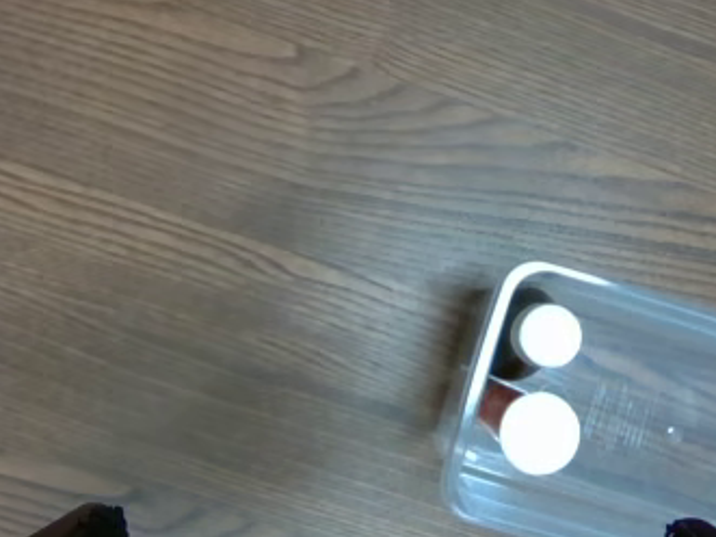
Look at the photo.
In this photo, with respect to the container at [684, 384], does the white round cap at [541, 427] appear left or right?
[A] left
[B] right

[A] left

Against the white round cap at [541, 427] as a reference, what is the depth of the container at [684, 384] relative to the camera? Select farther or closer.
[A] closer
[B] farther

[B] farther

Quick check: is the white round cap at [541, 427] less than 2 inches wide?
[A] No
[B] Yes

[B] Yes

